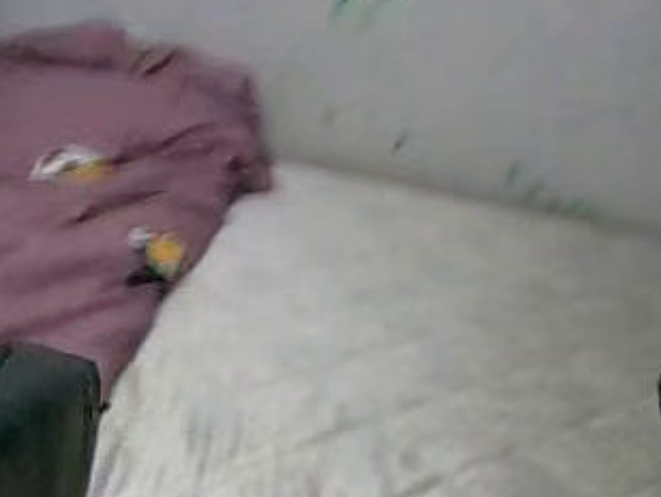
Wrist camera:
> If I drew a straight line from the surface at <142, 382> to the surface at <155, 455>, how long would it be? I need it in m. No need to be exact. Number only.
0.10
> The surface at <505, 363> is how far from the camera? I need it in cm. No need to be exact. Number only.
90
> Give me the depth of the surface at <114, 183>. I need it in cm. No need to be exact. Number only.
104
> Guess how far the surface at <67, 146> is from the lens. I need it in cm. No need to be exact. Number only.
110
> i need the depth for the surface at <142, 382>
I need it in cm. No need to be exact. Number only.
76
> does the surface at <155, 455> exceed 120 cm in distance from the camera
no
